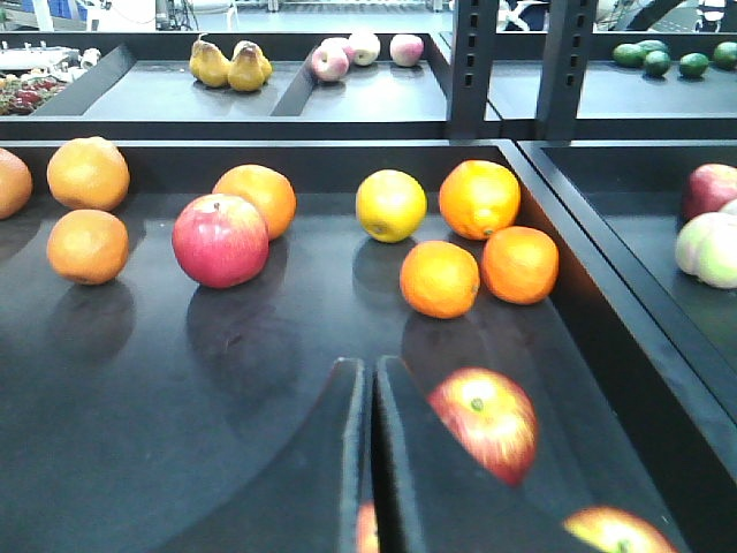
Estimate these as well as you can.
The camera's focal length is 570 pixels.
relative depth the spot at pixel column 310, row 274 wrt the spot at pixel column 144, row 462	0.204 m
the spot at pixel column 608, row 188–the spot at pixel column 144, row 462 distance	0.694 m
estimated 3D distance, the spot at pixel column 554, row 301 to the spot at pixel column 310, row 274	0.253 m
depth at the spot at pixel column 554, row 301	0.574 m
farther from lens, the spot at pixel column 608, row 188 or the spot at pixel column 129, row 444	The spot at pixel column 608, row 188
